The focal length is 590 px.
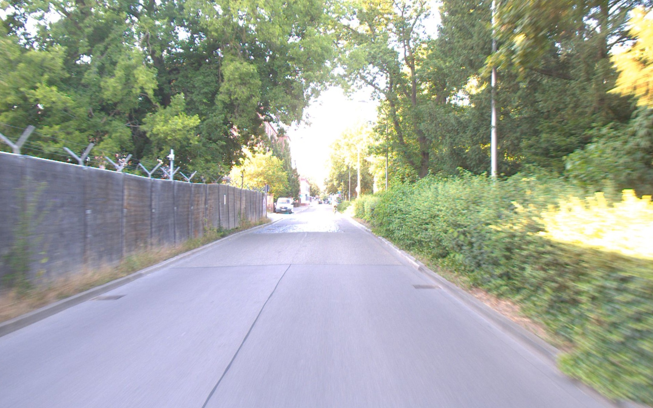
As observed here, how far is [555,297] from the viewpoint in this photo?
701 centimetres

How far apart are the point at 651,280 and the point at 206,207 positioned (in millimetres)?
20374

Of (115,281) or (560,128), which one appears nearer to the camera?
(115,281)

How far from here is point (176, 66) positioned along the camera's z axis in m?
29.0

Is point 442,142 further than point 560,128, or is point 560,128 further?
point 442,142

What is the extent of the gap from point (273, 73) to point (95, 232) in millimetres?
16138

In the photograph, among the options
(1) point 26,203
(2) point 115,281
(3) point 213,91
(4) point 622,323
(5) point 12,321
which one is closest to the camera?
(4) point 622,323

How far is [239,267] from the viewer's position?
48.4ft

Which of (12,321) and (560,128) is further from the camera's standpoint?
(560,128)

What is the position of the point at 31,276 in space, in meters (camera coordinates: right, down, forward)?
(-4.43, 1.03, 8.93)

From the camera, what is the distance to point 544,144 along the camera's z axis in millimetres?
14198

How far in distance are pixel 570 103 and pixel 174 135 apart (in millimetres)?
12832

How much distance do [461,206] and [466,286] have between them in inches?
72.9

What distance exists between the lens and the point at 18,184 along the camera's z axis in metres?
8.90

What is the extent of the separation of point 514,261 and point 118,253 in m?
8.96

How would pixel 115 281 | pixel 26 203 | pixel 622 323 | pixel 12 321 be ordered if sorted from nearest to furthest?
pixel 622 323, pixel 12 321, pixel 26 203, pixel 115 281

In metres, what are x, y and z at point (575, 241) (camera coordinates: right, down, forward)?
(2.66, 0.39, 6.24)

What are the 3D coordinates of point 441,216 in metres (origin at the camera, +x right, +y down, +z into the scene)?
(2.54, 0.26, 12.89)

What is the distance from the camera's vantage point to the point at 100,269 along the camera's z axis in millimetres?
11166

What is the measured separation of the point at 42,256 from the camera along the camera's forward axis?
29.5 feet

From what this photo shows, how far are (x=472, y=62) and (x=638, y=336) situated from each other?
1290cm

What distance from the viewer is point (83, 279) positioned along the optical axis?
10.5 metres

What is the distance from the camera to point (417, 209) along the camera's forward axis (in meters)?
16.6
